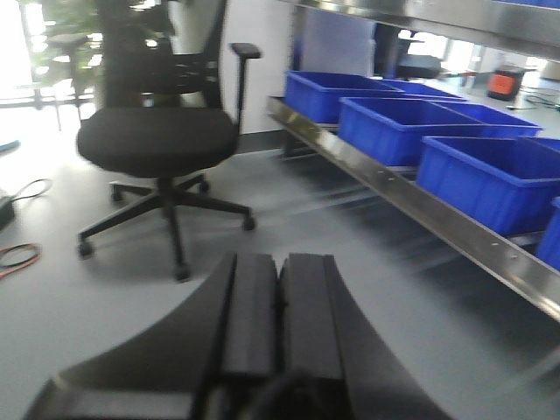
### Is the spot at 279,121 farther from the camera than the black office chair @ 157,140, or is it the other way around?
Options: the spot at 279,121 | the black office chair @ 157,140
the spot at 279,121

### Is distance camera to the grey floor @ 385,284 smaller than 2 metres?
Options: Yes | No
Yes

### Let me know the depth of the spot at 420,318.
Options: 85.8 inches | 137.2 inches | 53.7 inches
53.7 inches

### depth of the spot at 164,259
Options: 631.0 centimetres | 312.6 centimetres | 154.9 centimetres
154.9 centimetres

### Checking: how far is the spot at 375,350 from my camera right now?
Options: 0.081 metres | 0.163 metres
0.081 metres

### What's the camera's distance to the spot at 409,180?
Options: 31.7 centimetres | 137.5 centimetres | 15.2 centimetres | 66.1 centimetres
137.5 centimetres

